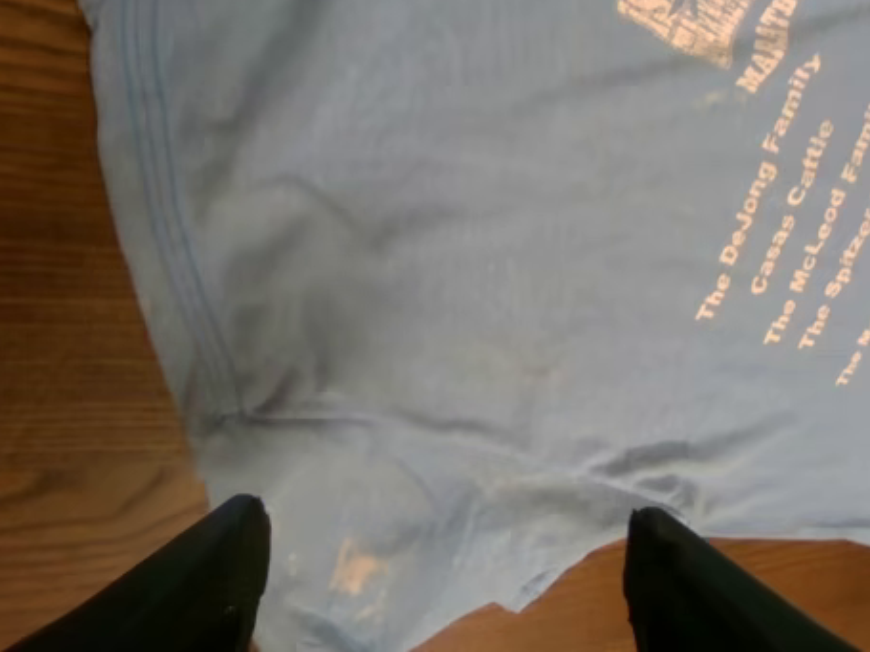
What is the full left/right, up/down, forward/back move of the jaws toward the grey garment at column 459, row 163 (metres)? A rough figure will do. Leave out the unit. Positive means right and down and forward.
(0.00, -0.02, 0.15)
